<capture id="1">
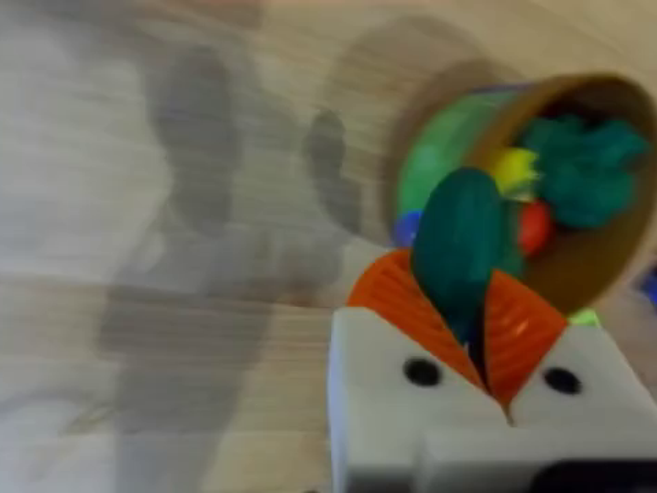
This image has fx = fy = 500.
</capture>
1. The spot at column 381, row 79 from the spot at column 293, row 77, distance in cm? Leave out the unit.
5.7
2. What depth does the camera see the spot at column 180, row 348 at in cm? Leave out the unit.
29.6
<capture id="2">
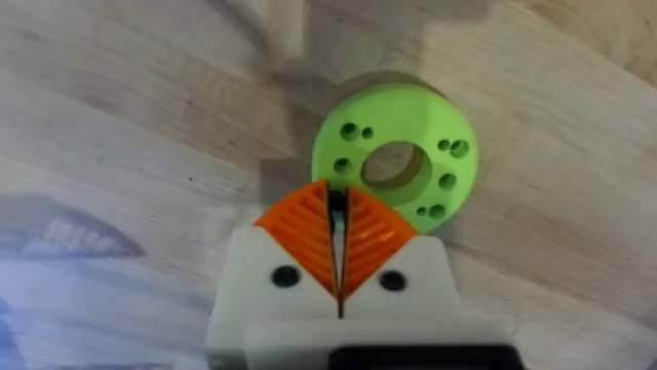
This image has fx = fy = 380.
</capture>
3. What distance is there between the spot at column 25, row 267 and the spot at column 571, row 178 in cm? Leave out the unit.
33.9
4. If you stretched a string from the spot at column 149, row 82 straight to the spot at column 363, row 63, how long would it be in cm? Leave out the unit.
10.9
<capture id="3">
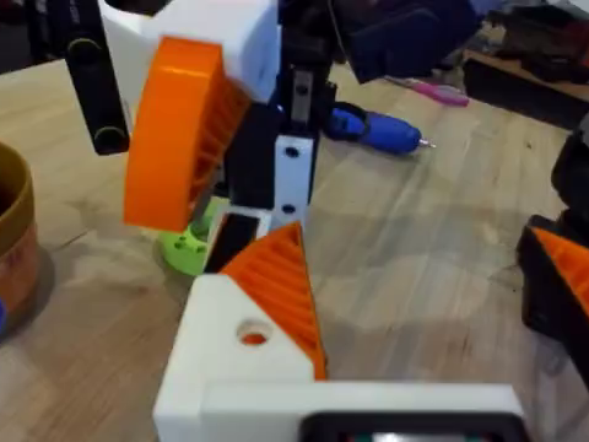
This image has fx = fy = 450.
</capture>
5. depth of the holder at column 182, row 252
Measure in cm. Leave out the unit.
37.3
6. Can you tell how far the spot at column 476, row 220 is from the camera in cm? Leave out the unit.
52.7
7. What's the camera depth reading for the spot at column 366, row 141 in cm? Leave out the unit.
62.2
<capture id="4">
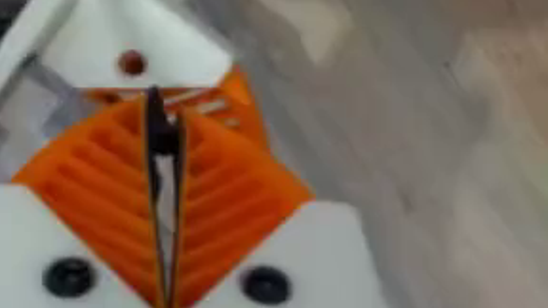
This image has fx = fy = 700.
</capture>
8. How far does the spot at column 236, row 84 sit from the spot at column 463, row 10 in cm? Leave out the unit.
18.9
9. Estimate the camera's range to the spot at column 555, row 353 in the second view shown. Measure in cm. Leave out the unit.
29.5
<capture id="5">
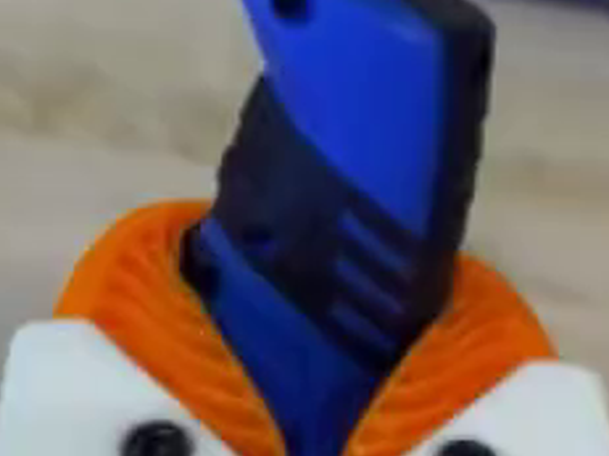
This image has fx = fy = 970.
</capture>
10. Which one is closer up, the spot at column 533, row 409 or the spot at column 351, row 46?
spot at column 533, row 409
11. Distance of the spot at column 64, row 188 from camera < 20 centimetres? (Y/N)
N
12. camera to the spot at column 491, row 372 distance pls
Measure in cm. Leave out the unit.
15.8
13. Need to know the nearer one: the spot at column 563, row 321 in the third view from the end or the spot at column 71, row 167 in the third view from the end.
spot at column 563, row 321 in the third view from the end
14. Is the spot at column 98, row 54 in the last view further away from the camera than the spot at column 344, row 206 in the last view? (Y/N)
Y
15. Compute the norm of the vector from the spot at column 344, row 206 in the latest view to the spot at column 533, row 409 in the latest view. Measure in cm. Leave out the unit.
5.0
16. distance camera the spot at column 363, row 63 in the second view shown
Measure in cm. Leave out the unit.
19.2
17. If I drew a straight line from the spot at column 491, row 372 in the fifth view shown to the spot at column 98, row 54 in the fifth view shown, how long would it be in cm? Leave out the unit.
41.2
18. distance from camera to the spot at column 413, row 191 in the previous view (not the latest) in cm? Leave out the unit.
39.9
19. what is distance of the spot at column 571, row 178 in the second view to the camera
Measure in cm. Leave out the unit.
22.9
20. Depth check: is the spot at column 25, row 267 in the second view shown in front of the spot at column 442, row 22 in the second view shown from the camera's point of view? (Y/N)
N
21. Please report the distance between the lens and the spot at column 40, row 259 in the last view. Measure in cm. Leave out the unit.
47.2
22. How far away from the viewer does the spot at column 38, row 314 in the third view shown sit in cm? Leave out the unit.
32.6
